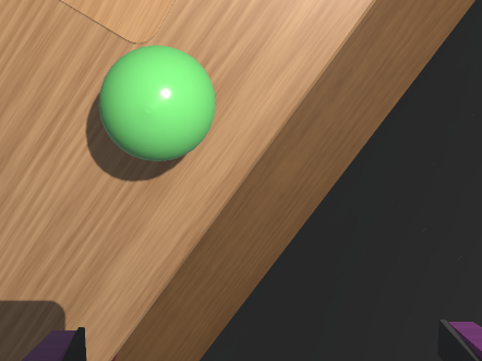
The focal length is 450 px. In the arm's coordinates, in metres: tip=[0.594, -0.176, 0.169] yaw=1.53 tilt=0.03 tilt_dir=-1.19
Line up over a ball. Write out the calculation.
Ball: at (157, 103)
Going straight down, the gripper lands at: (236, 165)
Offset right in the picture: about -0.036 m
Offset up in the picture: about 0.042 m
Picture right, in the arm's axes = (cos(yaw), sin(yaw)) = (cos(1.53), sin(1.53)) = (0.041, 0.999)
Picture up, in the arm's axes = (-sin(yaw), cos(yaw)) = (-0.999, 0.041)
Move = offset right * picture right + offset up * picture up = -0.036 * (0.041, 0.999) + 0.042 * (-0.999, 0.041) = (-0.043, -0.034) m
Target = tip + move = (0.594, -0.176) + (-0.043, -0.034) = (0.551, -0.210) m
Length of the move = sqrt((-0.043)^2 + (-0.034)^2) = 0.055 m
Lined up before the move (within 0.02 m)? 0.055 >= 0.02, so no
